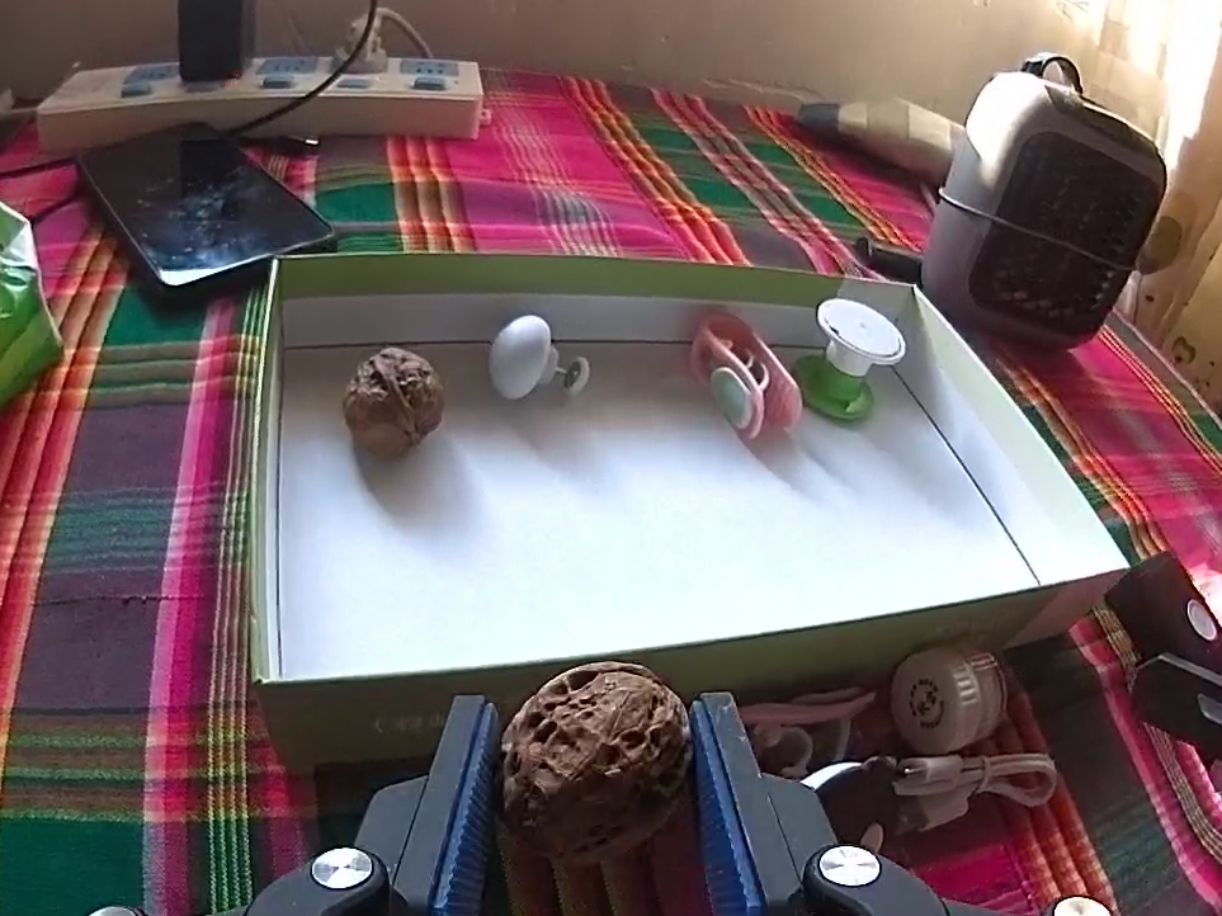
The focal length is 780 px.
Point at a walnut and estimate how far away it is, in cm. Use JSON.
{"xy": [594, 758], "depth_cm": 10.1}
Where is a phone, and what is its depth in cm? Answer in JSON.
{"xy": [193, 208], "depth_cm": 27.2}
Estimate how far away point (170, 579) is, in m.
0.174
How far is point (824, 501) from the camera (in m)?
0.239
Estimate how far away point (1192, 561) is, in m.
0.270
